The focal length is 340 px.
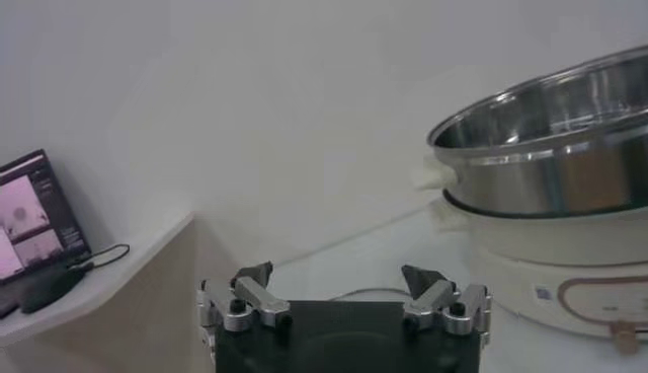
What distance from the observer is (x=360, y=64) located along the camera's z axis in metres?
0.682

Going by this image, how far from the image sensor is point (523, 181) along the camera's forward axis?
0.298 m

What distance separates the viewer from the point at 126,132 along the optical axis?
735 millimetres

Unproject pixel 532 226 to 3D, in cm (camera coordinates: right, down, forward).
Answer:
(19.4, 3.2, 30.9)

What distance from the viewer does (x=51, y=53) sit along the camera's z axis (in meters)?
0.697

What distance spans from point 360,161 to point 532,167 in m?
0.459

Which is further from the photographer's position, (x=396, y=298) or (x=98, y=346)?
(x=98, y=346)

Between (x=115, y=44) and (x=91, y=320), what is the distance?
0.692m

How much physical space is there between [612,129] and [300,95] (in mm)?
547

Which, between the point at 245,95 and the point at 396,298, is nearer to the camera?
the point at 396,298

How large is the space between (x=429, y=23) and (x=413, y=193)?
0.347 metres

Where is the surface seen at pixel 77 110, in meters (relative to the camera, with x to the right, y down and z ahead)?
(-0.541, -0.177, 0.726)

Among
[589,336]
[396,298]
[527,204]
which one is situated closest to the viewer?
[527,204]

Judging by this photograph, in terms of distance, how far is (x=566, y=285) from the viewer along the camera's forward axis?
1.059ft

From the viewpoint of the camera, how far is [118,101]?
28.26 inches

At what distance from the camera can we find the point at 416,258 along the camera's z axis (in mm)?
589

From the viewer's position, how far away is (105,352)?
0.894 m

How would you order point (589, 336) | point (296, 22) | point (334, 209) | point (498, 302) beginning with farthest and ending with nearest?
point (334, 209) > point (296, 22) > point (498, 302) > point (589, 336)

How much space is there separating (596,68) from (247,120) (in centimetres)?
59.5

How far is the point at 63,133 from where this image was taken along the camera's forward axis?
741 mm

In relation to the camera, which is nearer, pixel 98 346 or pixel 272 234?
pixel 272 234

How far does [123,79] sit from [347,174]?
1.712 ft

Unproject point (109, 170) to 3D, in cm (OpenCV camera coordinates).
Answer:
(-49.1, -4.8, 76.0)
